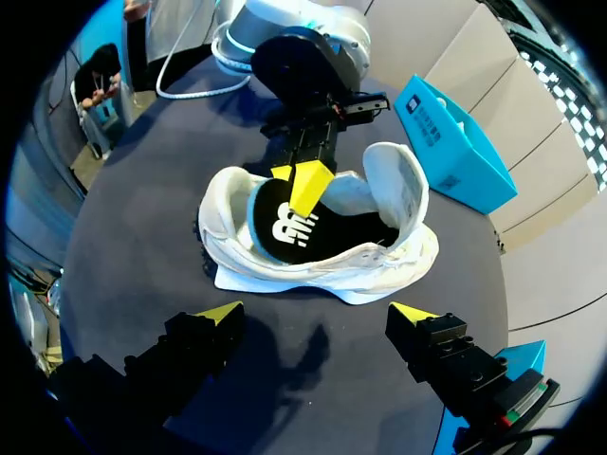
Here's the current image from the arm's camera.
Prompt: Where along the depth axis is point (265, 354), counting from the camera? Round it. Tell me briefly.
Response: Point (265, 354) sits about 7 inches away.

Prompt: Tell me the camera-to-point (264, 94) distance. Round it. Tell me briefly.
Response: It's 14 inches away.

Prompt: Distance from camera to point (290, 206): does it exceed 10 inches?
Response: No.

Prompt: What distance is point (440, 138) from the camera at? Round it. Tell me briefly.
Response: Looks like 13 inches.

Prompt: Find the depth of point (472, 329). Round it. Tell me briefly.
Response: I'd say 11 inches.

